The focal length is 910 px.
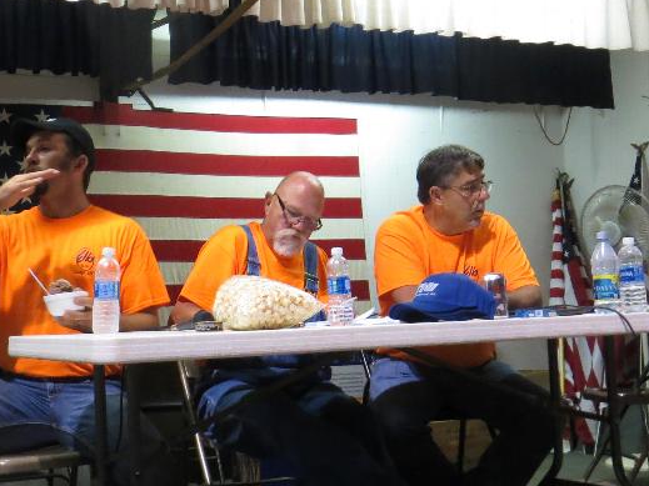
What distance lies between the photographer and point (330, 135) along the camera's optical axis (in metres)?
6.01

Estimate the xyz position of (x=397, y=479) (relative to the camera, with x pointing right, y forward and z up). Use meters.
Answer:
(0.21, 2.65, -0.69)

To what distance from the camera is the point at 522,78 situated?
6502 mm

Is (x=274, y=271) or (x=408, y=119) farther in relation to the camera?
(x=408, y=119)

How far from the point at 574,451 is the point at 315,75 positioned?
9.72 feet

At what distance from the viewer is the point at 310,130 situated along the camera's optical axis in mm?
5955

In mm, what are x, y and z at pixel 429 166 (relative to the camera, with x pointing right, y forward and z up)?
(366, 3261, 267)

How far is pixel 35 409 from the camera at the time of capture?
2536 millimetres

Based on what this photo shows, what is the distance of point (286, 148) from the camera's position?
5855 millimetres

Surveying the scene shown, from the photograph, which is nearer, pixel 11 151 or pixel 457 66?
pixel 11 151

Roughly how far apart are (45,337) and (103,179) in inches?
124

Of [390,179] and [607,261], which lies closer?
[607,261]

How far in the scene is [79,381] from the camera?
2600 mm

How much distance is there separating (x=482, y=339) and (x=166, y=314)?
3224 mm

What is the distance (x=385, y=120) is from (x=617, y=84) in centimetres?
180

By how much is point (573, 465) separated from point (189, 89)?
10.5 ft

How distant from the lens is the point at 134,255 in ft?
9.02

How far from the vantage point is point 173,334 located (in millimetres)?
2025

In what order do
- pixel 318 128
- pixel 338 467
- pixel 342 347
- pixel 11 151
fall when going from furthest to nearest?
1. pixel 318 128
2. pixel 11 151
3. pixel 338 467
4. pixel 342 347

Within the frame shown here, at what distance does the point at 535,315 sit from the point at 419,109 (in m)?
4.05

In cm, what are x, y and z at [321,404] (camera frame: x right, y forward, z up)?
(-1, 278, -49)

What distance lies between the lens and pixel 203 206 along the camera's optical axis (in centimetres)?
552

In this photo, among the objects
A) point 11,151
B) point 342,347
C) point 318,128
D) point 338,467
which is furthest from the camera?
point 318,128
